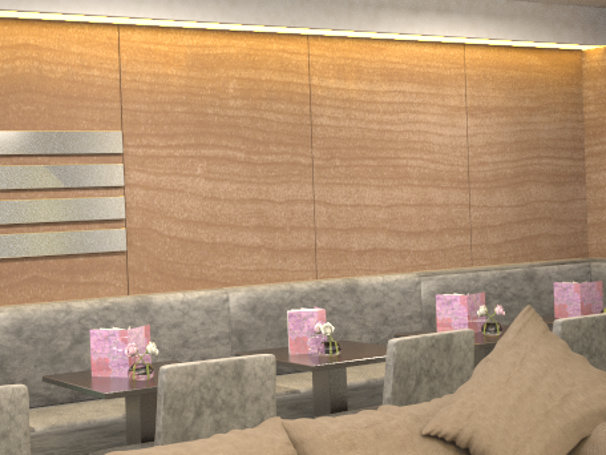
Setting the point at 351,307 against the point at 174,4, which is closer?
the point at 174,4

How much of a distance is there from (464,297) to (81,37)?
1883mm

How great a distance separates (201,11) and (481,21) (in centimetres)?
159

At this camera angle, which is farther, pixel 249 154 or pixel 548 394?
pixel 249 154

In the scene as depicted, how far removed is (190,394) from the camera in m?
3.40

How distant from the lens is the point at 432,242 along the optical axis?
5.85m

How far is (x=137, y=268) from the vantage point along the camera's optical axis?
4.94m

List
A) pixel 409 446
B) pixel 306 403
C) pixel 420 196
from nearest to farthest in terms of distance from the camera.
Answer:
1. pixel 409 446
2. pixel 306 403
3. pixel 420 196

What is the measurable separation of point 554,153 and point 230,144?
203 centimetres

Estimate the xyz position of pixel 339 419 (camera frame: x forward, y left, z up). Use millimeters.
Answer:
(3000, -92, -488)

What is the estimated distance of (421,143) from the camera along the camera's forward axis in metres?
5.81

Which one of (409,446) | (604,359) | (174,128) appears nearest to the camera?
(409,446)

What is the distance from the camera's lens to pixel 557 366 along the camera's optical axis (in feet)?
10.1

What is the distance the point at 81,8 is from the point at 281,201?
131 cm

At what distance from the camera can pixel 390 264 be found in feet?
18.7

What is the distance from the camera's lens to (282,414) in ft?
15.3

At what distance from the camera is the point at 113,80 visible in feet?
16.0

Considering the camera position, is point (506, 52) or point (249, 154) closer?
point (249, 154)

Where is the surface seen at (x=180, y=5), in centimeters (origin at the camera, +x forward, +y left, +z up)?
(484, 51, 92)

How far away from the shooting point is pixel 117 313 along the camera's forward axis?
4.69 metres

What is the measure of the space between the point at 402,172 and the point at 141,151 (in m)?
1.41

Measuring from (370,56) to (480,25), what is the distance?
1.95 feet

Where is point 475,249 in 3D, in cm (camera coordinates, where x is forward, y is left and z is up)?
(601, -88, -11)
